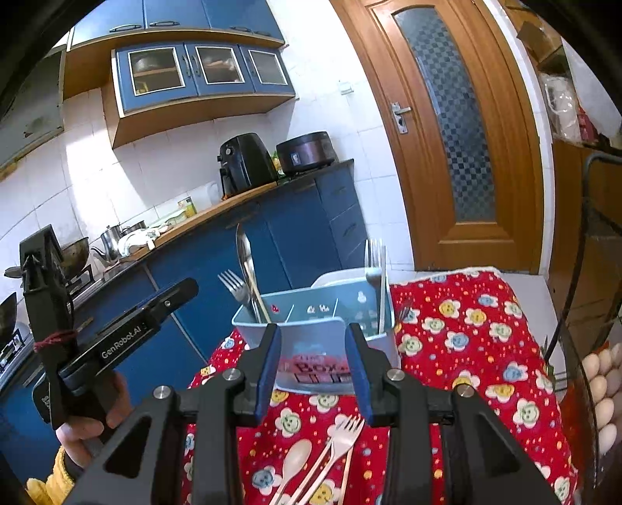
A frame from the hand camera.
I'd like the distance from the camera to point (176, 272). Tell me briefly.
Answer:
Depth: 60.7 centimetres.
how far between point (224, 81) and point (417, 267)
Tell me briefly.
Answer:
Somewhere around 155.6 centimetres.
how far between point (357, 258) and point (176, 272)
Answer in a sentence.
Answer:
It's about 107.2 centimetres.
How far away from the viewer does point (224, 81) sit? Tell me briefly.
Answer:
83.4 centimetres or so.
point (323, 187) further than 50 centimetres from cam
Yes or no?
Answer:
Yes
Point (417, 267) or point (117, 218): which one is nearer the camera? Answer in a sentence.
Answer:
Point (117, 218) sits closer.
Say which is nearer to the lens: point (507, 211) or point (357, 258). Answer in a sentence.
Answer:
Pretty sure it's point (507, 211).
